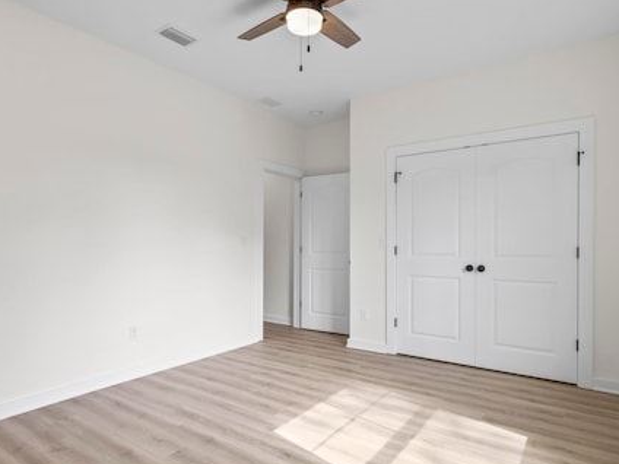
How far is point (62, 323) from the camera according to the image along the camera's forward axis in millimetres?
2997

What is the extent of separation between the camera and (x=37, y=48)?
9.49 ft

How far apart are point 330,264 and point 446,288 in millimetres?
1751

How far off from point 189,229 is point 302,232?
6.45ft

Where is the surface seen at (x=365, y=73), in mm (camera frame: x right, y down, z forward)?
(545, -1563, 3992)

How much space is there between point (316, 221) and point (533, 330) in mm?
2893

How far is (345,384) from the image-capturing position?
11.1ft

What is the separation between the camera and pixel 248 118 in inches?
189

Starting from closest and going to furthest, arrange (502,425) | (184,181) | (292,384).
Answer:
(502,425) → (292,384) → (184,181)

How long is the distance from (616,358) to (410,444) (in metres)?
2.05

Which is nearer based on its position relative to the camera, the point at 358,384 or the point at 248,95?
the point at 358,384

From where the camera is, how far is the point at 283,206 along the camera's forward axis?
19.6 feet

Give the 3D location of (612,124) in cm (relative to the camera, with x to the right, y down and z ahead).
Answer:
(244, -87, 334)

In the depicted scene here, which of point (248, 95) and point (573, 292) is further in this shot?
point (248, 95)

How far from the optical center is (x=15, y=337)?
272 cm

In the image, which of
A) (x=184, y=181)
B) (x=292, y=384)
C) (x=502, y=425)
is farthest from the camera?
(x=184, y=181)

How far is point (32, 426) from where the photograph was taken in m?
2.53

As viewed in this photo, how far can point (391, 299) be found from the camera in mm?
4363

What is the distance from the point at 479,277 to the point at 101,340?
3452 mm

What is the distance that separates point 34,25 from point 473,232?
13.3ft

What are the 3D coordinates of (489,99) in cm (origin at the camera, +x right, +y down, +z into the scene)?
(169, -125, 386)

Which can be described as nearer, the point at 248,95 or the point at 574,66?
the point at 574,66

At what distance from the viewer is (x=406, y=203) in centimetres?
431
